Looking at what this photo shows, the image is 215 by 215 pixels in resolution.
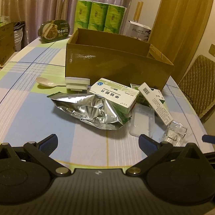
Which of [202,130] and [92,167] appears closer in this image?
[92,167]

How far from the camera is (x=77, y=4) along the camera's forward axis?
0.456m

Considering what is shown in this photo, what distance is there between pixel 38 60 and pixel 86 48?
268 mm

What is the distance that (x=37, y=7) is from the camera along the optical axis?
1.004 metres

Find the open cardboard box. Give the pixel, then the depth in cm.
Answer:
[117,66], 33.2 cm

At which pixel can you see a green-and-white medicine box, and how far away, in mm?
[115,97], 297 mm

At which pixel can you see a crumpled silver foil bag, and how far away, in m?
(91, 111), 0.259 m

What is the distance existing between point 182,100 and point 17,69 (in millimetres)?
666

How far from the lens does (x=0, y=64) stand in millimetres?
801

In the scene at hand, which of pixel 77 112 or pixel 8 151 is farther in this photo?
pixel 77 112

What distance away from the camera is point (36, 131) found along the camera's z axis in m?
0.223

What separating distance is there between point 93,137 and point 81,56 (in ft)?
0.683

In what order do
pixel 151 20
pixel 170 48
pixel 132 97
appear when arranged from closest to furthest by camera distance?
1. pixel 132 97
2. pixel 151 20
3. pixel 170 48

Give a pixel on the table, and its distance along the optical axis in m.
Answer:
[18, 102], 0.257 m

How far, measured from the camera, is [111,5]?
0.460 meters

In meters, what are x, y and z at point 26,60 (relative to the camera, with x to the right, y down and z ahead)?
(-0.335, -0.197, 0.404)

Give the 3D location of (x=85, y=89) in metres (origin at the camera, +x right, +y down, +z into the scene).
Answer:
(-0.054, -0.047, 0.303)

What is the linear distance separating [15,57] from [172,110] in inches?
26.89

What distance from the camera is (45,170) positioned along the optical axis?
5.4 centimetres

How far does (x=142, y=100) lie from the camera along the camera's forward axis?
342 millimetres

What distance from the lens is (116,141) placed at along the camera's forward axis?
0.839 ft

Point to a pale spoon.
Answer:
(48, 82)
